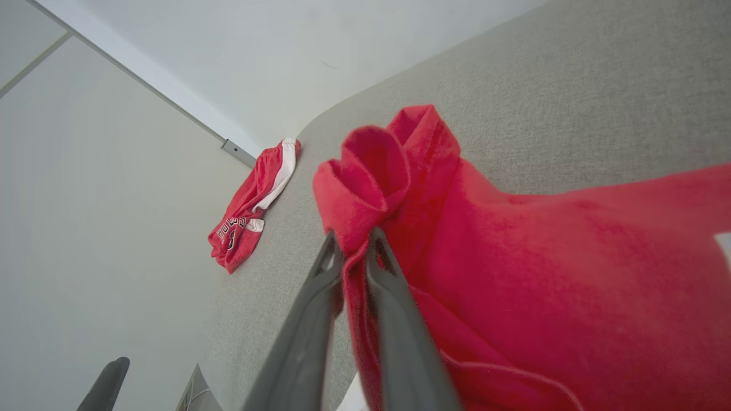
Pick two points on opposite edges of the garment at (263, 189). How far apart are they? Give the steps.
Actual size: about 22.3 cm
Opposite edges: (218, 262), (295, 139)
Apparent size = sqrt((295 - 218)^2 + (262 - 139)^2) = 145 px
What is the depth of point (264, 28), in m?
0.600
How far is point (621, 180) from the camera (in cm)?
13.8
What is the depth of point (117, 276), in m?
0.782
